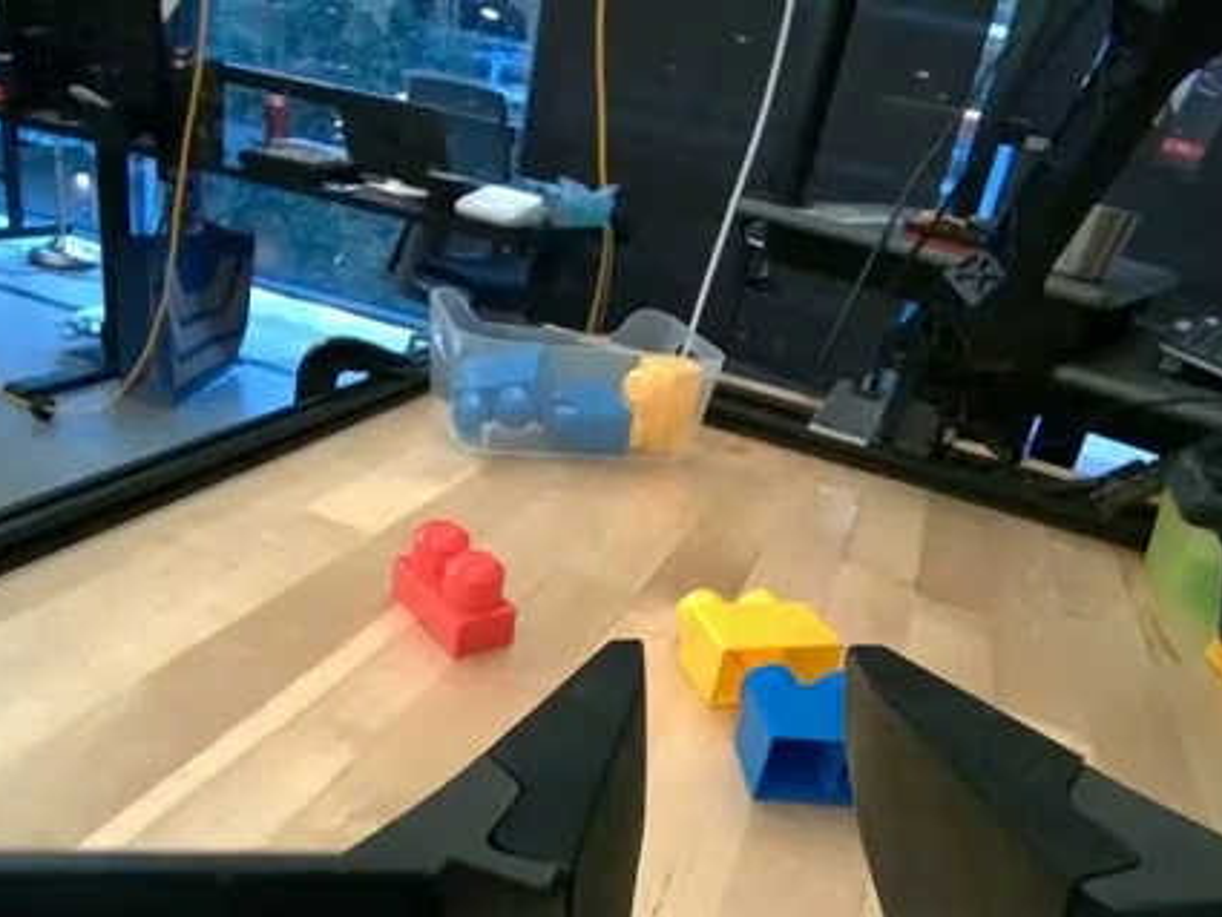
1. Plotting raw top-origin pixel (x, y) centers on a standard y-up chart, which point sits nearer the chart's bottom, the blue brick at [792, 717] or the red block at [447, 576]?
The red block.
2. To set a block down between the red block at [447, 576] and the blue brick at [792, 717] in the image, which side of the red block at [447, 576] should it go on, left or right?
Right.
